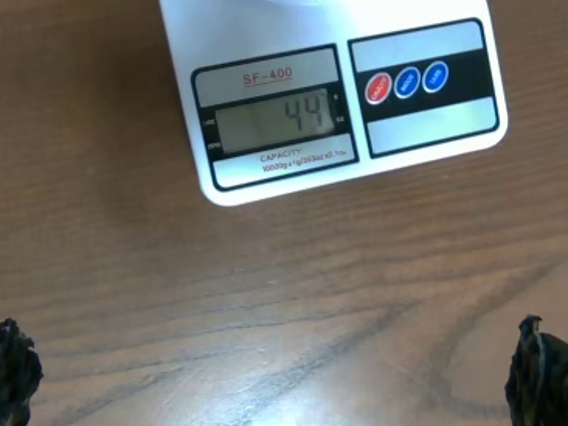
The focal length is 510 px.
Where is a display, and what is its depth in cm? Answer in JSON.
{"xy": [267, 122], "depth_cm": 22.5}
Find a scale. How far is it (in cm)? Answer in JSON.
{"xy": [337, 67], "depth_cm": 23.0}
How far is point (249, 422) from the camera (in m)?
0.232
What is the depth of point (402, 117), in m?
0.235
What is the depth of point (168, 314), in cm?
23.2
